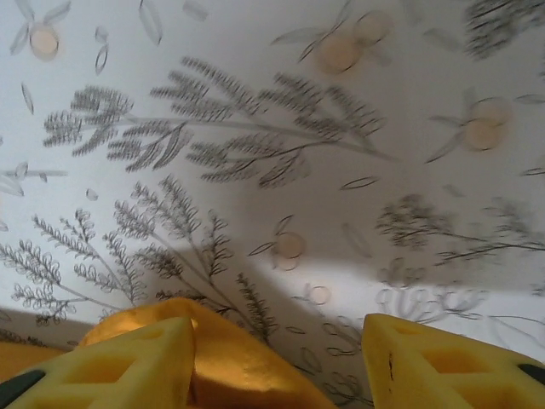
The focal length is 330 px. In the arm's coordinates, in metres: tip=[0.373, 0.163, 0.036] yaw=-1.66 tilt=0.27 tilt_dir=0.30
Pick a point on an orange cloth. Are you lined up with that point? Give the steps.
Orange cloth: at (241, 374)
Going straight down, the gripper lands at: (284, 297)
Error right in the image ≈ -0.012 m
Error up in the image ≈ -0.017 m
Image right, in the arm's axes = (cos(yaw), sin(yaw)) = (cos(-1.66), sin(-1.66)) = (-0.089, -0.996)
Image up, in the arm's axes = (-sin(yaw), cos(yaw)) = (0.996, -0.089)
Move = error right × image right + error up × image up = -0.012 × (-0.089, -0.996) + (-0.017) × (0.996, -0.089) = (-0.016, 0.013) m
Target = tip + move = (0.373, 0.163) + (-0.016, 0.013) = (0.357, 0.176) m
Length of the move = √((-0.016)² + 0.013²) = 0.021 m
Lined up (within 0.02 m)? 0.021 ≥ 0.02, so no
